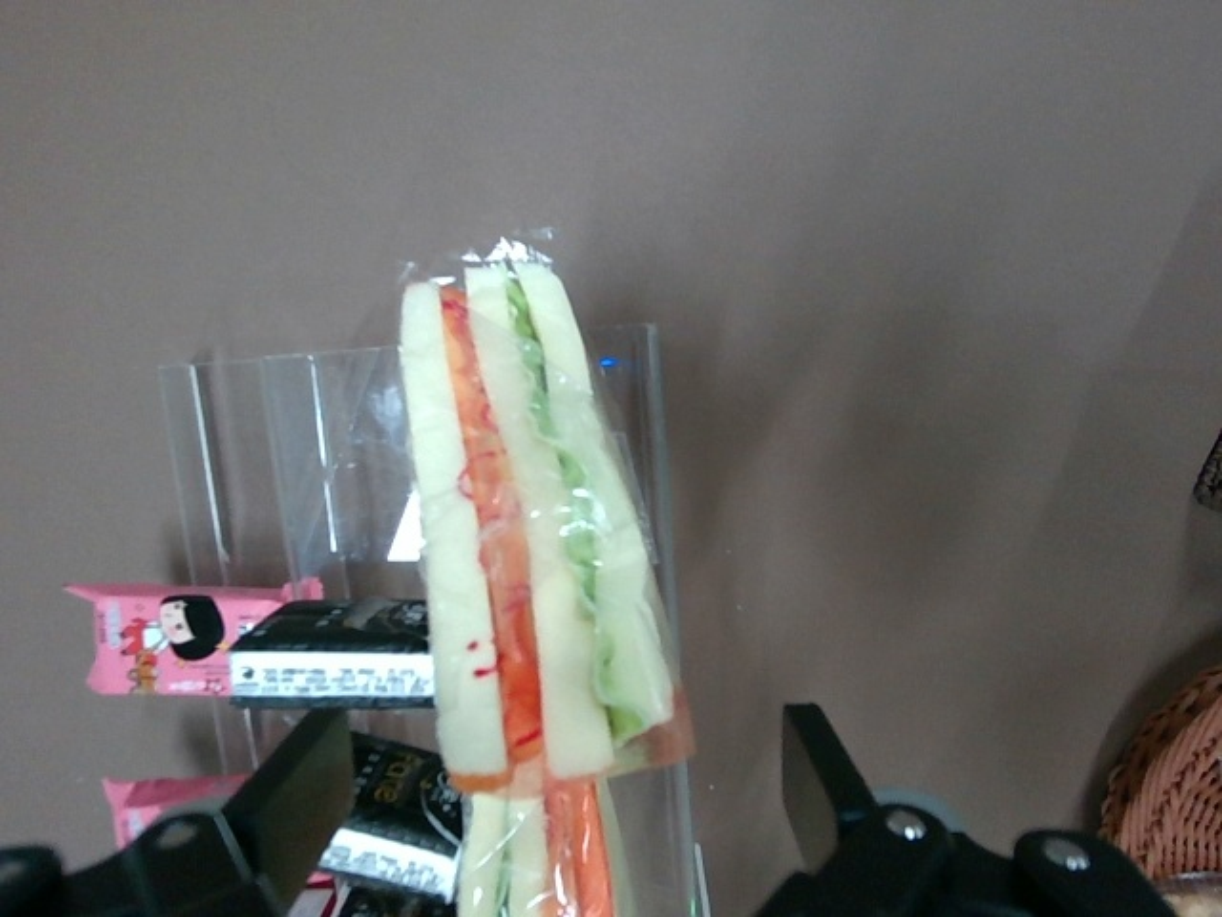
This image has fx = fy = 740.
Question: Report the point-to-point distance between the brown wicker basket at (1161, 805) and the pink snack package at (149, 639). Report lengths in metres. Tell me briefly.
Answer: I'd say 0.488 m.

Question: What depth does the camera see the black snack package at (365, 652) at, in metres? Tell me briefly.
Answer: Somewhere near 0.260 m.

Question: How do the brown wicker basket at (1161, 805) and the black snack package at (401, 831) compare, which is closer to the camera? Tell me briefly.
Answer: It looks like the black snack package is nearer.

